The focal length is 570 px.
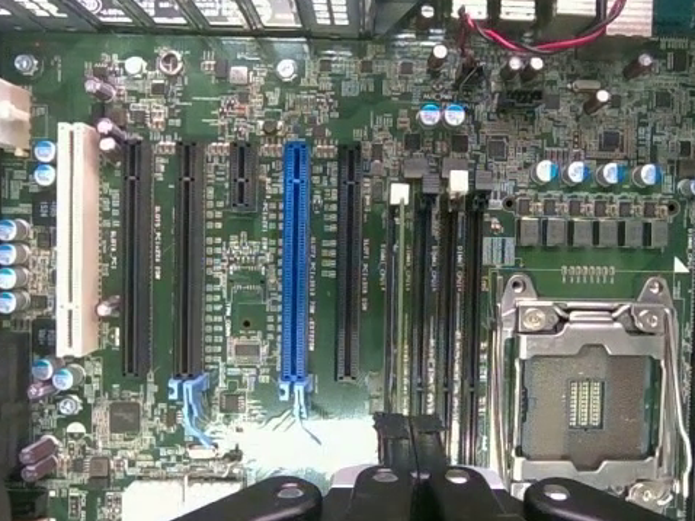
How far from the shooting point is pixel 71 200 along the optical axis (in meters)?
0.218

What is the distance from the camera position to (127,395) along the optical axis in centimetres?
23.2

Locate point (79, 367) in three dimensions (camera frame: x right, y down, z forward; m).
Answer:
(-0.105, 0.042, 0.231)

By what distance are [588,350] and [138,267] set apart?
7.07 inches

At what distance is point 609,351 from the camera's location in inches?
8.59

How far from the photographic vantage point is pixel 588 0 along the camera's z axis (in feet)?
0.633

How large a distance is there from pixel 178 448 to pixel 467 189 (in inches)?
5.97

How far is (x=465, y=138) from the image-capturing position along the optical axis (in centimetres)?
22.3

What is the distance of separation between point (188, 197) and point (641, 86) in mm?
185

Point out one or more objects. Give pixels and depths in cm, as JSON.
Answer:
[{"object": "socket", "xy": [585, 399], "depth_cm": 22.4}]

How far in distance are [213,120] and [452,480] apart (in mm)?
170

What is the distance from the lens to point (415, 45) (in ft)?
0.734

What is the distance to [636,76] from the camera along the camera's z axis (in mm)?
218

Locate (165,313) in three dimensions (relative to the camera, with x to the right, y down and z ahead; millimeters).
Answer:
(-71, 21, 230)

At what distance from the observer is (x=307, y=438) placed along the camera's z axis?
0.230 meters
